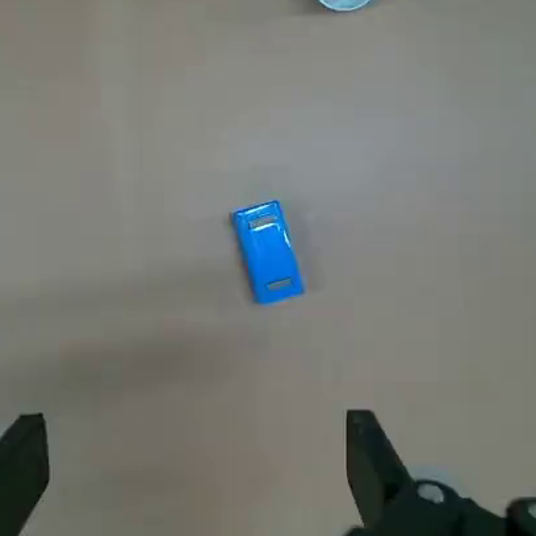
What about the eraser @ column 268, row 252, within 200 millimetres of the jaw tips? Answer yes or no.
No.
